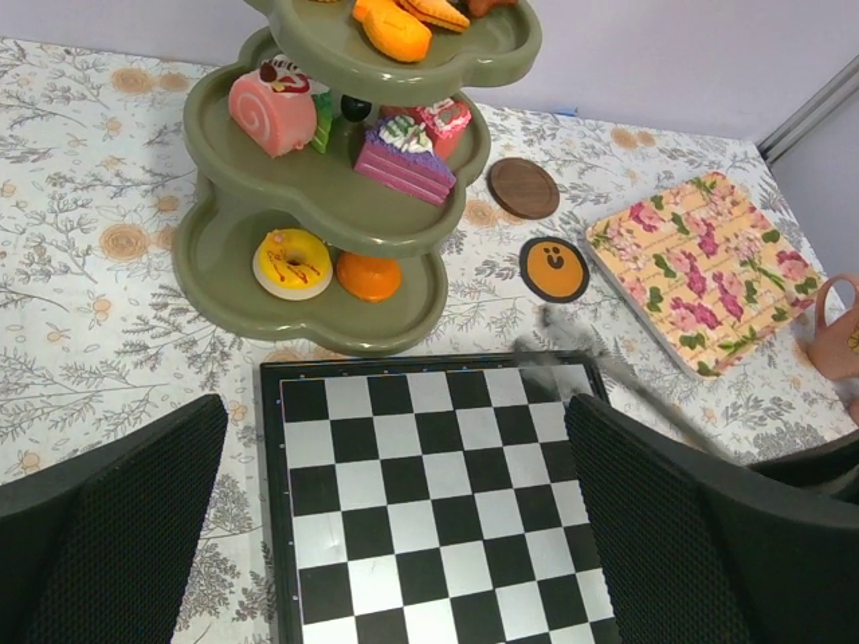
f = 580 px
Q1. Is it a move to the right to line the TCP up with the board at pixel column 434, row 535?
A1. Yep

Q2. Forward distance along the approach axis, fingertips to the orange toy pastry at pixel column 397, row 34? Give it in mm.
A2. 250 millimetres

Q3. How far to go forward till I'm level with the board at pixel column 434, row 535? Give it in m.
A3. 0.078 metres

